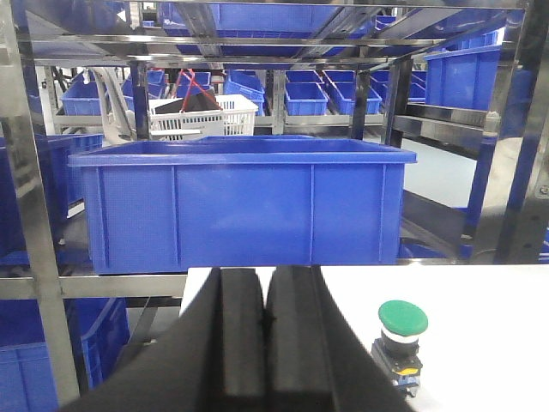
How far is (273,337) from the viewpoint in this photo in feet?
0.281

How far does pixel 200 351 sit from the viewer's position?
2.97 inches

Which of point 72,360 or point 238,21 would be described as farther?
point 238,21

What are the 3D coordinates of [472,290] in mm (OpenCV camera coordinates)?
(231, 116, 475)

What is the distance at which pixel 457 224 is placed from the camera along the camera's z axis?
742mm

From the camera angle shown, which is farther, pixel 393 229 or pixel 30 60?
pixel 393 229

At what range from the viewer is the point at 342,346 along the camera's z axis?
0.080 metres

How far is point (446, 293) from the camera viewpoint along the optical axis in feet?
1.532

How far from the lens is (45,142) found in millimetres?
561

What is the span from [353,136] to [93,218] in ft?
3.602

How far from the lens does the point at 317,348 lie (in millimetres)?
80

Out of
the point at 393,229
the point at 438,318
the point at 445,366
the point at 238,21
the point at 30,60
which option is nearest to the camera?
the point at 445,366

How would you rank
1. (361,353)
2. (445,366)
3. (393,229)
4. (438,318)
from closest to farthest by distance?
(361,353), (445,366), (438,318), (393,229)

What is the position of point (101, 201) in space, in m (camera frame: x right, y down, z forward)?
(-0.218, 0.020, 0.568)

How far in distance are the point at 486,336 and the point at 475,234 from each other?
0.259m

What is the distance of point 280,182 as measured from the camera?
57.1 centimetres

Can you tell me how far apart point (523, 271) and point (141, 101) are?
102.0 centimetres

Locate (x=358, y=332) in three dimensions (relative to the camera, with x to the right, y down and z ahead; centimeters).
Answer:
(9.1, 14.1, 41.2)

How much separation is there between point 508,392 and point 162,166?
43.8 cm

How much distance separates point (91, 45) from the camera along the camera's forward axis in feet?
2.576

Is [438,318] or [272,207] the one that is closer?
[438,318]

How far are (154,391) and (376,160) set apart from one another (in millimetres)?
536

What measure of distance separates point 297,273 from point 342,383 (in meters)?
0.039
